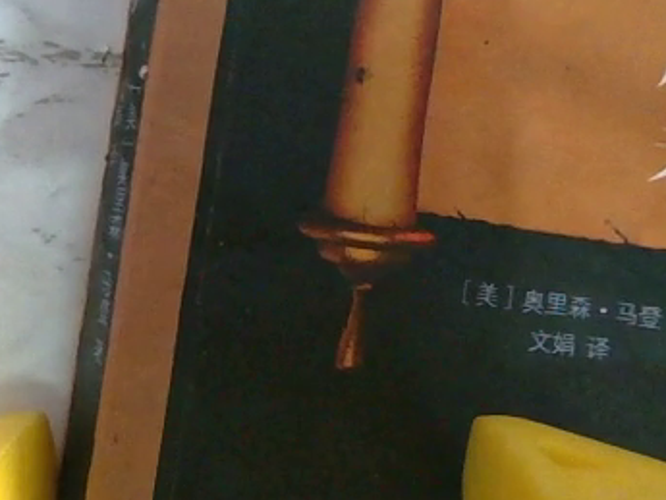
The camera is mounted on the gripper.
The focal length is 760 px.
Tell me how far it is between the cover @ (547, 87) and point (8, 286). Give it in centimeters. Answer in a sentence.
The vector from the cover @ (547, 87) to point (8, 286) has a length of 7.2 cm.

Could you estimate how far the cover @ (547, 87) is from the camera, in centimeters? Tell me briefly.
The camera is separated from the cover @ (547, 87) by 10.0 cm.

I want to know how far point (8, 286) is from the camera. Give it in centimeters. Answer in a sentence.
From where the picture was taken, point (8, 286) is about 8.6 cm away.

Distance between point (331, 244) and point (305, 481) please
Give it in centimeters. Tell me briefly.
Straight-line distance, point (331, 244) to point (305, 481): 2.8 cm.

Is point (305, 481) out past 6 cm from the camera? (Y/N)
Y.

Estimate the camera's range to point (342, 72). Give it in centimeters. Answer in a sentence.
From where the picture was taken, point (342, 72) is about 8.9 cm away.

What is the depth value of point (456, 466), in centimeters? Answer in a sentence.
The distance from the camera to point (456, 466) comes out to 9.9 cm.

